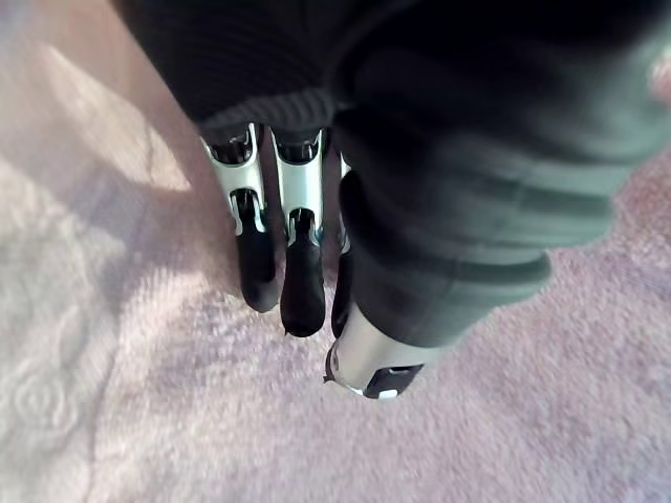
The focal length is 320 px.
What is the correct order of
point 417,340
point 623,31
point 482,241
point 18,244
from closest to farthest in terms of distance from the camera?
1. point 623,31
2. point 482,241
3. point 417,340
4. point 18,244

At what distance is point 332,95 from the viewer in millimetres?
65

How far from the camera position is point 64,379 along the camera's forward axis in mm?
130

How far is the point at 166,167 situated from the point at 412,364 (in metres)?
0.142

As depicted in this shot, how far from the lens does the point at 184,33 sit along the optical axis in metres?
0.068

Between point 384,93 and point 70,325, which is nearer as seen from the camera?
point 384,93

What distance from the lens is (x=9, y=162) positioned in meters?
0.126

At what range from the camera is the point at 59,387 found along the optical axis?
128 millimetres

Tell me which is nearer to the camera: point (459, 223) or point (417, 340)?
point (459, 223)

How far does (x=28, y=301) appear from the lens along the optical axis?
0.127 metres

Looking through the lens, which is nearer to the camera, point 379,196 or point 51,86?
point 379,196

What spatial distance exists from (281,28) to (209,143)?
0.057 m

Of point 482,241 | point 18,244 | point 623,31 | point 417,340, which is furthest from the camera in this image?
point 18,244

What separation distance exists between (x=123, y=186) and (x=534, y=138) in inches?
6.29

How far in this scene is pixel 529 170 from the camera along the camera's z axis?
0.053m

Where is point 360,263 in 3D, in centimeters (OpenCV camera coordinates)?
(0.4, 0.0, 7.9)

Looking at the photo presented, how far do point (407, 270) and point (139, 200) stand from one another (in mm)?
134

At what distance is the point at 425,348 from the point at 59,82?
0.604 feet

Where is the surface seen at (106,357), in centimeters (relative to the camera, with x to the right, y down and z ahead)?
(-10.3, 4.1, 13.5)

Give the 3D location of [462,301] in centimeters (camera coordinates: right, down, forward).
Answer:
(2.7, 0.9, 7.3)

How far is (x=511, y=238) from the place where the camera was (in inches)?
2.43

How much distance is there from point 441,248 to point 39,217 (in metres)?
0.163

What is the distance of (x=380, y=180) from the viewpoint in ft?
0.208
